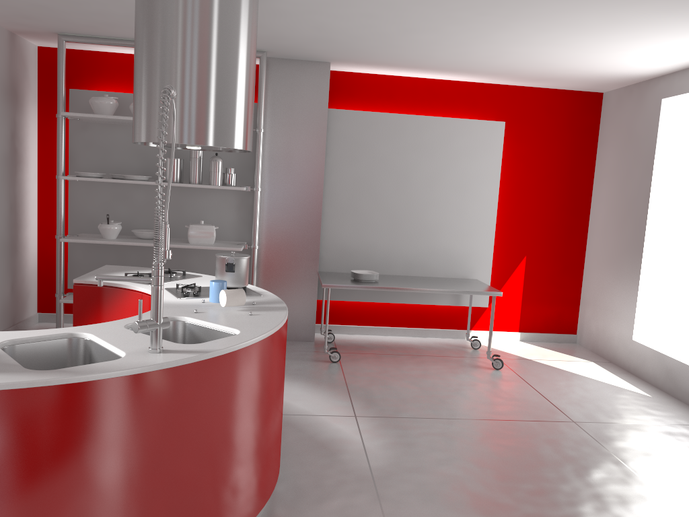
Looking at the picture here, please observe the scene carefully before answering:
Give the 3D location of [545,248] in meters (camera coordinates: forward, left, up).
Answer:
(6.19, -2.08, 0.11)

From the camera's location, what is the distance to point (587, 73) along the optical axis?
5204 mm

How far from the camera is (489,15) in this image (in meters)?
3.70

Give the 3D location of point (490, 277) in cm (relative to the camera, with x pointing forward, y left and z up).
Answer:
(586, -143, -18)

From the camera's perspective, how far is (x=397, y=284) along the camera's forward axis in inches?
203

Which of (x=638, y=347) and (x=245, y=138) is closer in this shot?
(x=245, y=138)

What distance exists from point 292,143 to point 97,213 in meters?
1.89

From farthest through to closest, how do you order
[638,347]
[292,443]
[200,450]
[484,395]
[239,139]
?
[638,347] > [484,395] > [292,443] > [239,139] > [200,450]

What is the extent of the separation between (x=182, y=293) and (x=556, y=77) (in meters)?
4.09

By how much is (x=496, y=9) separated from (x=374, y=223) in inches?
97.8

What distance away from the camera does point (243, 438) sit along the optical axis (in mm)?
2324

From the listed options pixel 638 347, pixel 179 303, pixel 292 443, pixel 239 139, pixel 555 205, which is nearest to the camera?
pixel 179 303

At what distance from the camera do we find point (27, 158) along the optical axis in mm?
5411

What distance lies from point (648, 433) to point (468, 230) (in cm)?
247

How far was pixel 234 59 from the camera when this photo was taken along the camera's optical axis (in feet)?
10.1

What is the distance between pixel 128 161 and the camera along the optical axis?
5.42 m

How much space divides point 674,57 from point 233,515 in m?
4.38

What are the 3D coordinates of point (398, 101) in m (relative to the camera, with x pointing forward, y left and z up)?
(5.87, -0.53, 1.54)

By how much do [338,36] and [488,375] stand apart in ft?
9.75

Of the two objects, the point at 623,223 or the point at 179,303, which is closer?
the point at 179,303

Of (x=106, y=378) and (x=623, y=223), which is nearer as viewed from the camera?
(x=106, y=378)

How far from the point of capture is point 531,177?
6.08 m

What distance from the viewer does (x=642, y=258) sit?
5.24 metres
